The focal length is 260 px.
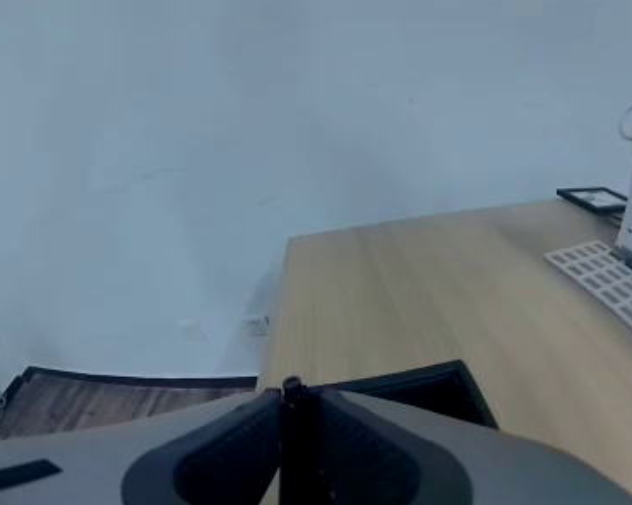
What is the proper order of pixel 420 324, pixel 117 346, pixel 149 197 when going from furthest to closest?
pixel 117 346 > pixel 149 197 > pixel 420 324

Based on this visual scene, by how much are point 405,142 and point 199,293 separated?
0.815 meters

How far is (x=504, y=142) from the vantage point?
2.081 ft

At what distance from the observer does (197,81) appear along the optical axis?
0.563 meters

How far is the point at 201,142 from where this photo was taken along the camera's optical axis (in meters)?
0.640

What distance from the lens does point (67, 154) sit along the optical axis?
0.617 metres

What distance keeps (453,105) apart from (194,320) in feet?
3.636

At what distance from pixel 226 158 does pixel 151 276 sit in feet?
1.726

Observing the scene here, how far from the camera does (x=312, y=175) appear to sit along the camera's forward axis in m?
0.688

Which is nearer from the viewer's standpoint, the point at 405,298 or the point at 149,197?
the point at 405,298

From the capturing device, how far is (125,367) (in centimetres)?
107.8

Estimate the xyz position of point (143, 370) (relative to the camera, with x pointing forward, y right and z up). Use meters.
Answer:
(1.080, -0.875, -0.602)

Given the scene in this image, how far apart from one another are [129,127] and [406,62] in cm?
77.5

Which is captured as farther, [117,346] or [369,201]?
[117,346]

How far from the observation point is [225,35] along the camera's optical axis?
0.511 metres

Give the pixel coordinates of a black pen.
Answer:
[302, 500]

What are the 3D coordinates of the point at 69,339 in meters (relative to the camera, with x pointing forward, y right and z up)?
(1.021, -1.342, -0.474)

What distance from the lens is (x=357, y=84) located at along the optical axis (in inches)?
22.83
